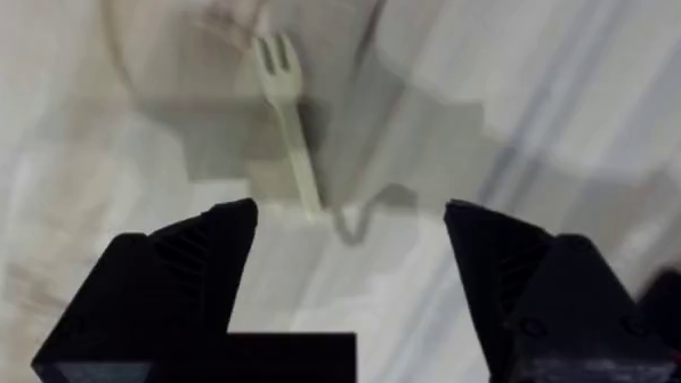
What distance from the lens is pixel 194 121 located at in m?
0.250

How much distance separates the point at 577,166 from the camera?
0.931 ft

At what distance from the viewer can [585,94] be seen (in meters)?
0.265

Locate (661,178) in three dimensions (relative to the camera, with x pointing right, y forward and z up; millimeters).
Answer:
(229, 293, 9)

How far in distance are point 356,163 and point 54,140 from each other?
0.180m

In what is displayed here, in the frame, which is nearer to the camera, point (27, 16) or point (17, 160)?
point (27, 16)

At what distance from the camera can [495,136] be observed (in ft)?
0.888

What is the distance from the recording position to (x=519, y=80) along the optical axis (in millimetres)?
258

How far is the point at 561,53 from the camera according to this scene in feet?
0.834

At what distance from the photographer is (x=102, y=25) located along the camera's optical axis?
22.7cm

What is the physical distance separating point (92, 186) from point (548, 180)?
0.297 m

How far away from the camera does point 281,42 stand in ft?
0.778

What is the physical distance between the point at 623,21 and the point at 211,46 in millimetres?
249

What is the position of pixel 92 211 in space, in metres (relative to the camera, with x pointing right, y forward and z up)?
(-0.155, 0.265, -0.012)

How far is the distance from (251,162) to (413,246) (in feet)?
0.413

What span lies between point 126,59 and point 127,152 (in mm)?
54

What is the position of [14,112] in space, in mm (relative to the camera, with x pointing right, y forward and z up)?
(-185, 239, 45)

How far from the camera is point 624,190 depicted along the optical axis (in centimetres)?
29.4

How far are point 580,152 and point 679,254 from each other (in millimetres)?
131

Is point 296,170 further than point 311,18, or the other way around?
point 296,170
